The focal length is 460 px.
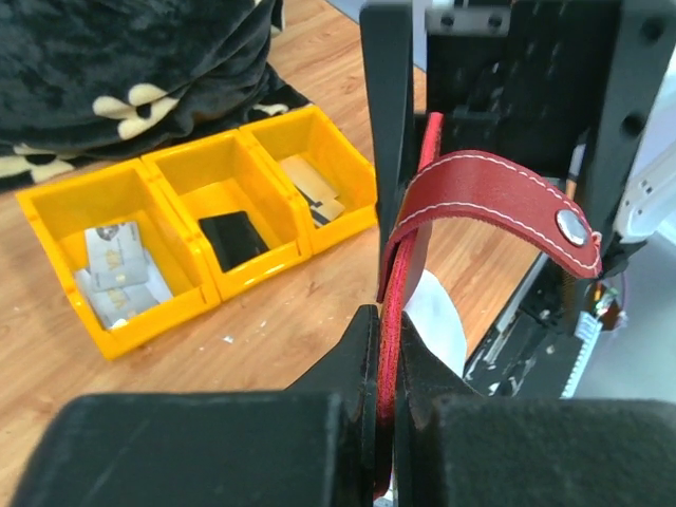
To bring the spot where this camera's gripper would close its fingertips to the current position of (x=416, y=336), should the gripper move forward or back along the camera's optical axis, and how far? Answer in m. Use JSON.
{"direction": "back", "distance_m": 0.035}

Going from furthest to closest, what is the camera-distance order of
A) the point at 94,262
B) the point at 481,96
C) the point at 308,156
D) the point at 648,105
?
the point at 308,156 > the point at 94,262 > the point at 481,96 > the point at 648,105

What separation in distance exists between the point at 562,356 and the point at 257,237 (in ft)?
1.42

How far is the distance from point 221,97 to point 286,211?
0.589ft

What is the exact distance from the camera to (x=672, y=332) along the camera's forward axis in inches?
25.58

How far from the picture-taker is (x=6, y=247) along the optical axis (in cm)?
52.4

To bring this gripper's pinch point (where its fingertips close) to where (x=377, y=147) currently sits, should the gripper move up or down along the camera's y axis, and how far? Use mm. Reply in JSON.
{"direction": "up", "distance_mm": 66}

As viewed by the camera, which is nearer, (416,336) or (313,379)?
(313,379)

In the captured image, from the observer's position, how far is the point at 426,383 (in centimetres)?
8.3

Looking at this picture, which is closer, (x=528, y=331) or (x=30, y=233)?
(x=30, y=233)

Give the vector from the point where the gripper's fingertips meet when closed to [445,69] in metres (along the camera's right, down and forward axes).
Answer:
(0.032, -0.103, 0.053)

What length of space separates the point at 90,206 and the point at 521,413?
0.58 meters

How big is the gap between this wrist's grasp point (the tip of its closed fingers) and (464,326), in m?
0.47

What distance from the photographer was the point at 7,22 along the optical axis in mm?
508

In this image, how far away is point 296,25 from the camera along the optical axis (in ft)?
2.83

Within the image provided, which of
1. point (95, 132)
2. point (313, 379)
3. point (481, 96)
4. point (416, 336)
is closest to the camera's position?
point (313, 379)

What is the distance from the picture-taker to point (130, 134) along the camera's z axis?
56.7cm

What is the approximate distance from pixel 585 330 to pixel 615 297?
3.80 inches

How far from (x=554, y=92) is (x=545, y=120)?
13 mm

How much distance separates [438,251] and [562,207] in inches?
21.58

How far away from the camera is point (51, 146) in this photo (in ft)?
1.86

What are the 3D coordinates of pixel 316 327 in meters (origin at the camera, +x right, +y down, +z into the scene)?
(-0.024, 0.088, 0.542)

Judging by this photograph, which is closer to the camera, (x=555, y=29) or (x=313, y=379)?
(x=313, y=379)

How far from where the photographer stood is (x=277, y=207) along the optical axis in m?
0.56

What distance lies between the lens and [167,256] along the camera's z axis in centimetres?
55.1

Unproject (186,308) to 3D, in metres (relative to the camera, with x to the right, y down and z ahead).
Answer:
(-0.154, 0.057, 0.487)

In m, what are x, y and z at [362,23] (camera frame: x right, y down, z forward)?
(0.010, -0.094, 0.187)
